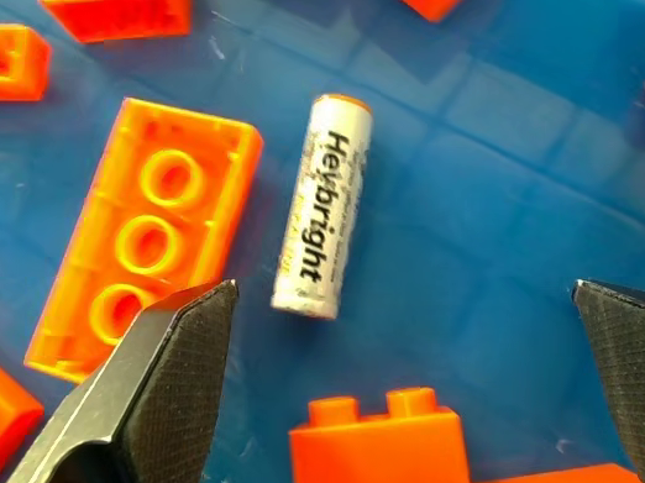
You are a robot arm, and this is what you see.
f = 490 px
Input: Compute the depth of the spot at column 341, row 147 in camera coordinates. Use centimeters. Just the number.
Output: 11.1
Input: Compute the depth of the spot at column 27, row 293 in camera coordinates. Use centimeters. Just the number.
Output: 12.1
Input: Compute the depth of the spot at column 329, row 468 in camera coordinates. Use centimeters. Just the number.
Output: 9.3
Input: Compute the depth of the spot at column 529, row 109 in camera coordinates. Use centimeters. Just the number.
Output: 12.2
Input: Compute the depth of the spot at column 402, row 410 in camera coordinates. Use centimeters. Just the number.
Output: 9.6
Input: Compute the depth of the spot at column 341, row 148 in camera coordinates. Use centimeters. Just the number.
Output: 11.1
